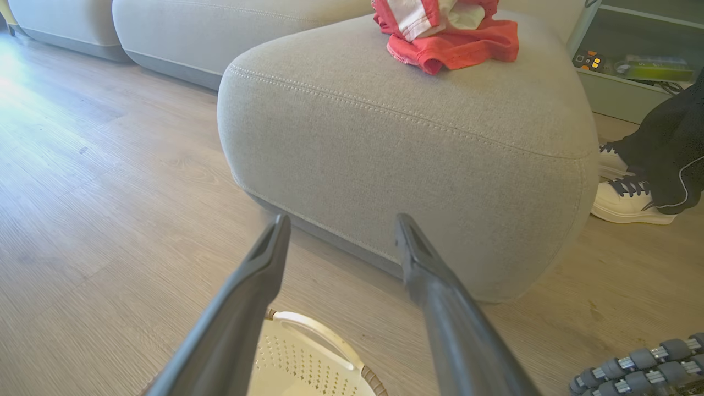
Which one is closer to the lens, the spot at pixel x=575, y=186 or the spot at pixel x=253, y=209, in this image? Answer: the spot at pixel x=575, y=186
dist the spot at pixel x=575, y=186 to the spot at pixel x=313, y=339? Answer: 32.5 cm
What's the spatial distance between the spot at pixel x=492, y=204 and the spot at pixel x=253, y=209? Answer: 51.2 cm
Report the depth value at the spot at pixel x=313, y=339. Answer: 30.5 cm
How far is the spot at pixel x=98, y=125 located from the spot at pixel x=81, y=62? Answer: 79.3 cm
